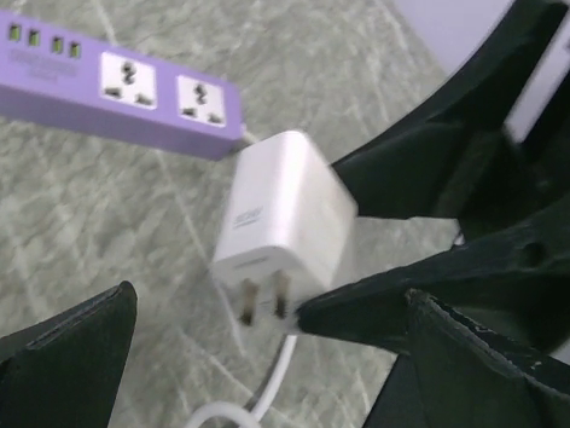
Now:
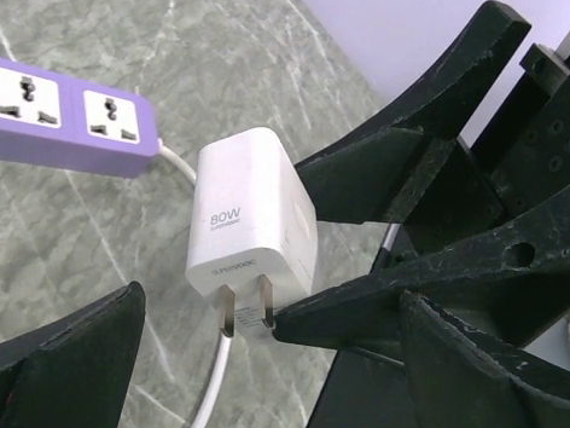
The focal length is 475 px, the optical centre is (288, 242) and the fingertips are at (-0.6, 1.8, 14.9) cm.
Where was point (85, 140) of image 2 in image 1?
[176, 122]
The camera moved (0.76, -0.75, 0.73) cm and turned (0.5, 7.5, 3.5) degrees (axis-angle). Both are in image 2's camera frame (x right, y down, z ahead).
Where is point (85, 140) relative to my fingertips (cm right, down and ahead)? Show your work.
In image 1: (176, 122)
Lens distortion: small, but there's too little parallax to triangulate reliably
Depth ≈ 28.3 cm
Right of the camera = (x - centre x) * depth / focal length = (85 - 288) * 28.3 / 475 = -12.1 cm
Down from the camera = (y - centre y) * depth / focal length = (140 - 242) * 28.3 / 475 = -6.1 cm
Offset = (right, down, depth) - fingertips = (-12.1, -6.1, 28.3) - (-0.6, 1.8, 14.9) = (-11.5, -7.9, 13.4) cm
Between the fingers? no
